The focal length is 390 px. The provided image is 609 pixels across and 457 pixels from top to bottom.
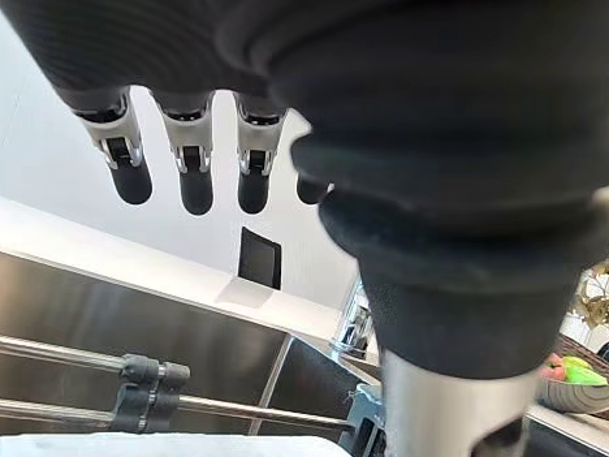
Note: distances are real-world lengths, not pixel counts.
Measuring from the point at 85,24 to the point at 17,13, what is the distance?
1.3 centimetres

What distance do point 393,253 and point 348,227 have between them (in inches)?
0.41

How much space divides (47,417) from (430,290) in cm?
13.6

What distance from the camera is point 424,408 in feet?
0.258

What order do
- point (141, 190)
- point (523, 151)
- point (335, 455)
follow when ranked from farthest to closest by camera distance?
point (141, 190) > point (335, 455) > point (523, 151)

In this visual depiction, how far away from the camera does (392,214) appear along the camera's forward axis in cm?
6.2

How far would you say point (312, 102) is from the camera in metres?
0.062

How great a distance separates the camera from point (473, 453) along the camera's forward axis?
0.084 m

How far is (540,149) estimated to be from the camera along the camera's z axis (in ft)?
0.176

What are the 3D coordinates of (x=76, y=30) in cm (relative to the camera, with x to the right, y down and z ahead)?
(-4.1, -3.5, 6.8)

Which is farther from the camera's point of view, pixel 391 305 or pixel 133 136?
pixel 133 136

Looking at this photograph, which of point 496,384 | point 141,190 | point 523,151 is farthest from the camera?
point 141,190

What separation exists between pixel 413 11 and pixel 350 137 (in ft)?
0.059

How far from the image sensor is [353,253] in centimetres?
7.1

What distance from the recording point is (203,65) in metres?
0.077

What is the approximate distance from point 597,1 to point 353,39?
1.18 inches

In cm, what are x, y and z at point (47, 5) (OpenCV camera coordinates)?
(-4.3, -3.7, 6.3)

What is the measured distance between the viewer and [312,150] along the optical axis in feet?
0.227

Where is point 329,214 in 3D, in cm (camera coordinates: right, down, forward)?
(0.5, -0.3, 7.4)

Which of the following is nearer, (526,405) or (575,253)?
(575,253)

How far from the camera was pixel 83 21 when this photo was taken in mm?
67

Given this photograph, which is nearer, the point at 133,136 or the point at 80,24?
the point at 80,24
